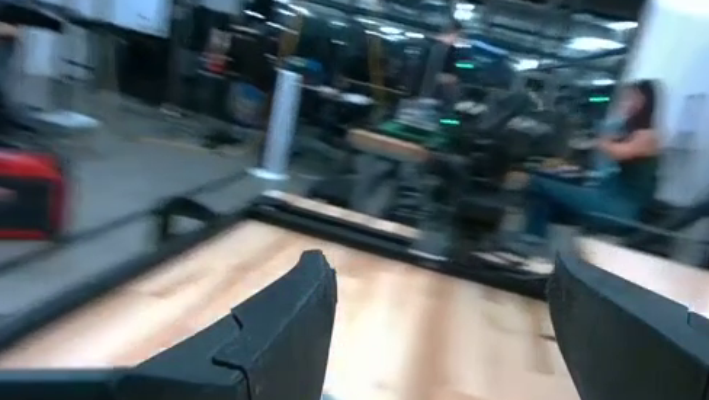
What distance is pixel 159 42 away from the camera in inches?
179.62

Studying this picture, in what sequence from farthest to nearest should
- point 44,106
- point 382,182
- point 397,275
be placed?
point 44,106
point 382,182
point 397,275

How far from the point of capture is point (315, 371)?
0.089m

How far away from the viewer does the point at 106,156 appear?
152.24 inches

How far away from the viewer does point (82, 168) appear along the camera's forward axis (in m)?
3.491

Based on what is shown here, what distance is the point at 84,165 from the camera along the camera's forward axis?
356.4 centimetres

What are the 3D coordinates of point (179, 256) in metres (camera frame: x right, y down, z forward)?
(-0.223, 0.073, 0.626)

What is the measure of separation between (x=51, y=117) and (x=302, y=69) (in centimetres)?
216.6

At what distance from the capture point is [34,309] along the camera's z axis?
44.1 centimetres

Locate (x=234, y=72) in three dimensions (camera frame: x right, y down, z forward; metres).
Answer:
(-1.103, -1.190, 4.467)

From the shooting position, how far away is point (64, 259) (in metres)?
2.263

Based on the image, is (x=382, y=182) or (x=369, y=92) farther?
(x=369, y=92)

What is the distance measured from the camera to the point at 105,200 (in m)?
3.023

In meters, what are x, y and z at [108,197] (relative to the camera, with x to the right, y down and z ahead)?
(-1.533, -0.019, 3.079)

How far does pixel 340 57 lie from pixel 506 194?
3613mm

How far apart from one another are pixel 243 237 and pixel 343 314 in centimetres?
24.0

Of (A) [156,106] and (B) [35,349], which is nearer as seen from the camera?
(B) [35,349]

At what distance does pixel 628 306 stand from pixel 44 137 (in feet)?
15.048

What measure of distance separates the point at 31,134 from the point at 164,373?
14.959 feet

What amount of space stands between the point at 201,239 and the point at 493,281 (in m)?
0.446

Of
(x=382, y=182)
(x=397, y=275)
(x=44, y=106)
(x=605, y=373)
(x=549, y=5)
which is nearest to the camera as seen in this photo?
(x=605, y=373)

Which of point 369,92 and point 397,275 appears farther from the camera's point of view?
point 369,92

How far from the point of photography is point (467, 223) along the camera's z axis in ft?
2.467
